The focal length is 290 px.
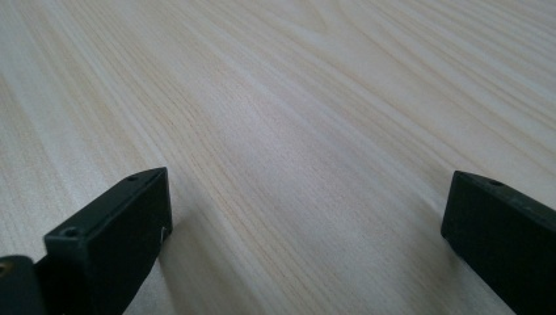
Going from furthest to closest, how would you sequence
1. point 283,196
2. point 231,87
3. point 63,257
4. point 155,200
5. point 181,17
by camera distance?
point 181,17 → point 231,87 → point 283,196 → point 155,200 → point 63,257

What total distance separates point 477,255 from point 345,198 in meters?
0.041

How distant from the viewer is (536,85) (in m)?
0.126

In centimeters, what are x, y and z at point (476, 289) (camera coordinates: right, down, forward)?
(6.2, 4.1, 8.8)

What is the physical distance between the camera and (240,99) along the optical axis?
123 mm

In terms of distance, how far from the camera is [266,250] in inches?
3.71

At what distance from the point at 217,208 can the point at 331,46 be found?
0.305ft

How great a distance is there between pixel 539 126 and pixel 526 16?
0.233 ft

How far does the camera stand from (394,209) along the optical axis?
0.100 metres

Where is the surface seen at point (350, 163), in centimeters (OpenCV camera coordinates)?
(2.8, 0.2, 10.9)

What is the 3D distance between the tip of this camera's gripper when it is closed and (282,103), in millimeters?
32

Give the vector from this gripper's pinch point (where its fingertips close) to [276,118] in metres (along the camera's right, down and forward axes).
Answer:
(-0.009, -0.022, 0.006)

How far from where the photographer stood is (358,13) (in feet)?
0.486

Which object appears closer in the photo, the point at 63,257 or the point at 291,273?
the point at 63,257

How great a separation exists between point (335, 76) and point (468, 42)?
7.1cm

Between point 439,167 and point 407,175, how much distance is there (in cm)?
1.4

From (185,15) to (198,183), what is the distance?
96mm

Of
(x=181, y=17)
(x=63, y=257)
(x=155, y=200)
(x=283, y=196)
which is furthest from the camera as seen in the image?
(x=181, y=17)

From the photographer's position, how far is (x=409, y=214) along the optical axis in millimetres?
99

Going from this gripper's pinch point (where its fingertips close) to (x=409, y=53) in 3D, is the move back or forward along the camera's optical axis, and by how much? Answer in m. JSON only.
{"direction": "forward", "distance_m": 0.023}

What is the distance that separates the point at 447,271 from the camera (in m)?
0.091

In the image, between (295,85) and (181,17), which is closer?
(295,85)

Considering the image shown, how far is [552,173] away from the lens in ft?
0.349

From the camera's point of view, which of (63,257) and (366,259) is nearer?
(63,257)

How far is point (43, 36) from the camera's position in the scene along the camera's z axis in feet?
0.468

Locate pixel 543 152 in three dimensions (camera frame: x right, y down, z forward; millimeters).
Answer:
(104, -2, 111)

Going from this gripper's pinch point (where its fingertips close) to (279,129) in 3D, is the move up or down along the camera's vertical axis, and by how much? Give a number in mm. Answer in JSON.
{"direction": "up", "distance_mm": 18}
